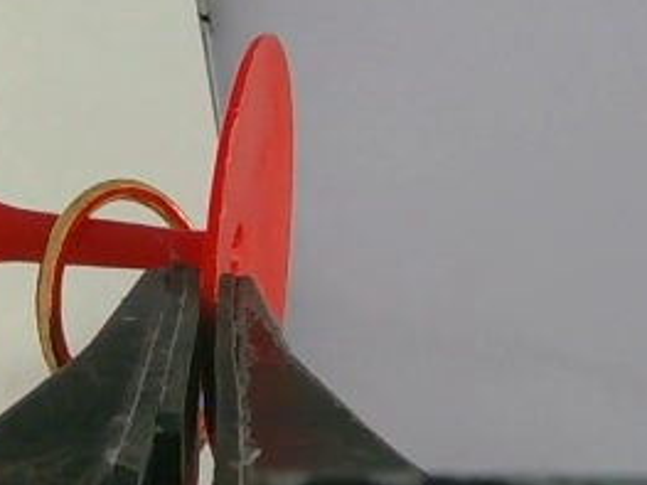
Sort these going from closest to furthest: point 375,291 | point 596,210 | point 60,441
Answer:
point 60,441, point 596,210, point 375,291

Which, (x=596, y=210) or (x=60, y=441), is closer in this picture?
(x=60, y=441)

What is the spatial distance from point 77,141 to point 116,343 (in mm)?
636

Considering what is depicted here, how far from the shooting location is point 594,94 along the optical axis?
0.87 metres

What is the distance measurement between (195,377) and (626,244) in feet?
2.66

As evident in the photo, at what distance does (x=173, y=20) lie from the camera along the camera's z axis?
87.6cm

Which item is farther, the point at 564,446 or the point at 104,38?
the point at 564,446

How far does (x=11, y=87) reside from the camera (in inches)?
25.75

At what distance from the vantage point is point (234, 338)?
0.359 feet

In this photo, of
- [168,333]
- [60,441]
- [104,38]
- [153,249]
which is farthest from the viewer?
[104,38]

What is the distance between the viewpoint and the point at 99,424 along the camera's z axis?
8.5 centimetres

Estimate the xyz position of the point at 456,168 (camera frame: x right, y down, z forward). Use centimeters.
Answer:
(12.4, -7.1, 92.0)

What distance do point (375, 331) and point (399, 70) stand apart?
0.26 metres

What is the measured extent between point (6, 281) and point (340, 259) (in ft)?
1.35

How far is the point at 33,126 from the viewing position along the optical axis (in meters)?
0.67

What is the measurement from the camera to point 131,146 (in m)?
0.78

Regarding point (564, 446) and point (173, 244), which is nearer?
point (173, 244)

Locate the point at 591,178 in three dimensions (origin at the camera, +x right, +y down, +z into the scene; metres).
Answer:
(0.238, -0.058, 0.878)

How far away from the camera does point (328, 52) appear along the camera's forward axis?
957 millimetres

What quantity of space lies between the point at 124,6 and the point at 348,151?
0.27 m

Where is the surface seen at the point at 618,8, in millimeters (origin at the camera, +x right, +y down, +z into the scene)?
(259, -207, 857)

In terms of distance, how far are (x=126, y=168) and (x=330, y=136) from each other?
0.845 ft

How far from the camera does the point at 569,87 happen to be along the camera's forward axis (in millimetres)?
878
